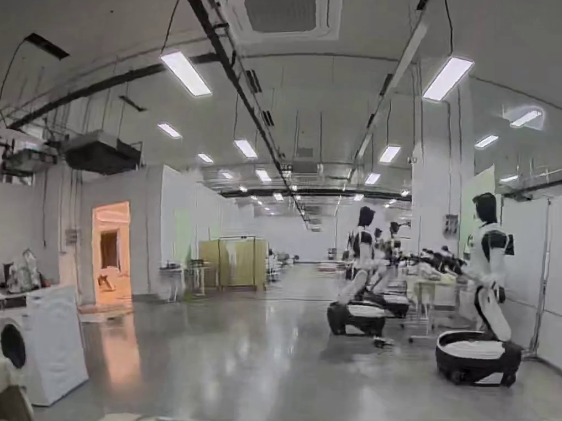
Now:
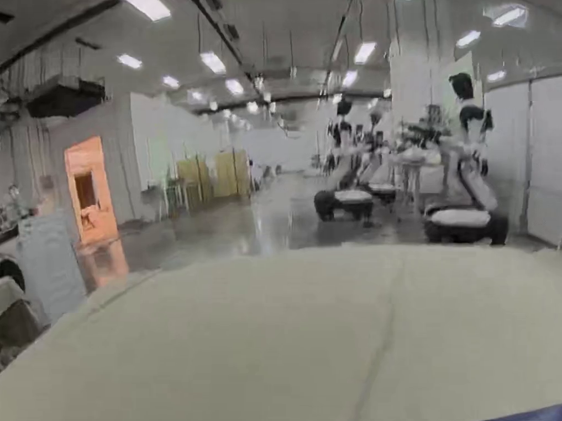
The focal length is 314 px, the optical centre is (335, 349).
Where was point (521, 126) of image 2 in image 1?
[538, 241]
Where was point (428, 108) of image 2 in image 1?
[446, 219]
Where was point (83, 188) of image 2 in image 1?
[107, 246]
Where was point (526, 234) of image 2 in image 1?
[536, 357]
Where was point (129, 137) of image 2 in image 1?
[156, 209]
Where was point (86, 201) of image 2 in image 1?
[108, 260]
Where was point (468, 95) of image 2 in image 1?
[491, 219]
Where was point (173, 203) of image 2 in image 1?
[190, 284]
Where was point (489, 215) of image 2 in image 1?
[503, 347]
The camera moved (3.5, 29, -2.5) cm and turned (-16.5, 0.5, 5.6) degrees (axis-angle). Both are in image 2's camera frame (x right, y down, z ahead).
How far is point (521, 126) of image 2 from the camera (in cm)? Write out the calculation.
Match in image 1: (538, 241)
Lens distortion: too large to triangulate
Depth by eye ≈ 242.2 cm
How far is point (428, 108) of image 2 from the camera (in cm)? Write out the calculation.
Match in image 1: (446, 219)
Lens distortion: too large to triangulate
Depth by eye ≈ 428.8 cm
